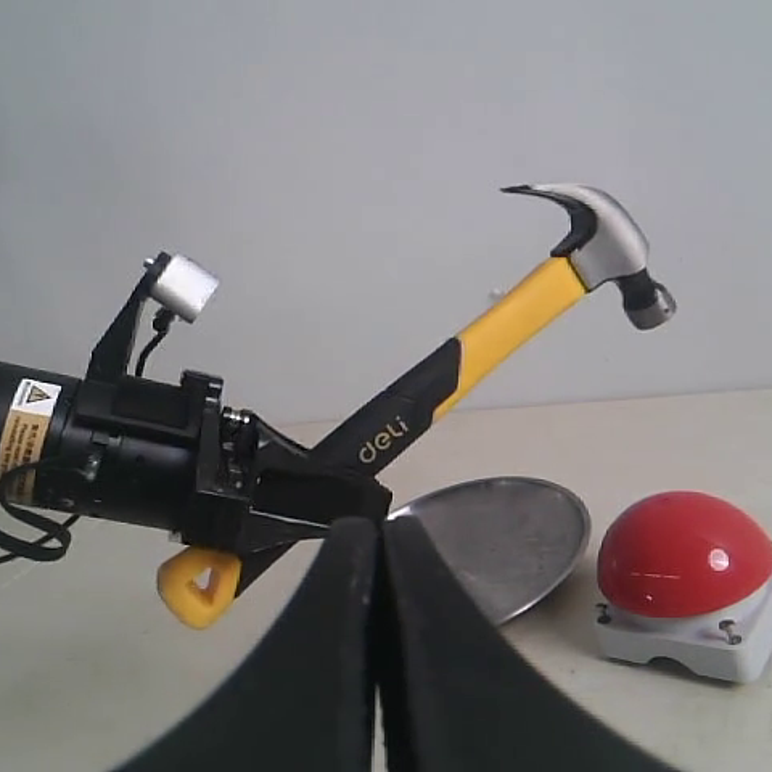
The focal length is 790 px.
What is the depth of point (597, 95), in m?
0.65
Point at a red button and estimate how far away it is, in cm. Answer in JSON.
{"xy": [684, 554], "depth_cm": 41.4}
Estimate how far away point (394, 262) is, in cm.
83.5
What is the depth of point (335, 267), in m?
0.88
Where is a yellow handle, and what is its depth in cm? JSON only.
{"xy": [198, 583], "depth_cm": 38.3}
